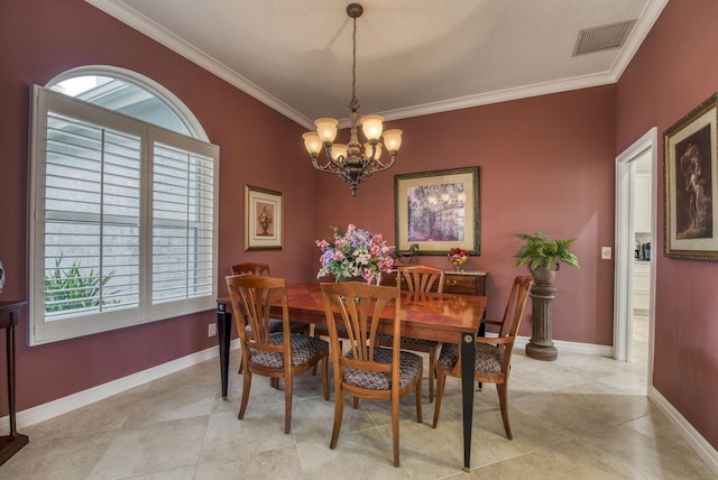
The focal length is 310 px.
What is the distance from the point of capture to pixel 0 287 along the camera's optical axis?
1.67 m

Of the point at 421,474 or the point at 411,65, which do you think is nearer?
the point at 421,474

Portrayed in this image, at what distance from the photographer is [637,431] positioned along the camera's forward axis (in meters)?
2.04

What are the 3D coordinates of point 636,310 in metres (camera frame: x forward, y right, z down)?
(5.31, 4.69, 1.18)

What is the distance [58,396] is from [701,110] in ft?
14.7

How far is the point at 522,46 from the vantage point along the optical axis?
9.55 feet

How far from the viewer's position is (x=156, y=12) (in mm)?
2535

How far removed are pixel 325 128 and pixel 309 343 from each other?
165 cm

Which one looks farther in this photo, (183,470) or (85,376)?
(85,376)

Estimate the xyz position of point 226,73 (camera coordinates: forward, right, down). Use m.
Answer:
(3.35, -1.42, -1.78)

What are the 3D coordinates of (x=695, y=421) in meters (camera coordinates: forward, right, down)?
(1.89, 2.02, 1.09)

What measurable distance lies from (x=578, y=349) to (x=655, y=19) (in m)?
3.11

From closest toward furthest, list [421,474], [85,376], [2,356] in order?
[421,474] → [2,356] → [85,376]

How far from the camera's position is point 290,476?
1626 millimetres

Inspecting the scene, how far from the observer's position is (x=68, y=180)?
2.17 m

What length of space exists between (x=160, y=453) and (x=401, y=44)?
139 inches

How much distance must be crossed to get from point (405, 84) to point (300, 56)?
1245 mm

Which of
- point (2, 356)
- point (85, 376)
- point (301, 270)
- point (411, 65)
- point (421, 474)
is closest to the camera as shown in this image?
point (421, 474)

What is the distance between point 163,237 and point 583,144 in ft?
14.5

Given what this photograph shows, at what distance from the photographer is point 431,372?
251 cm

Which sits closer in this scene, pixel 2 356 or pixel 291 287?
pixel 2 356

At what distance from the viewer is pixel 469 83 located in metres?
3.59

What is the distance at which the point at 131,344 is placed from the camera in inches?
103
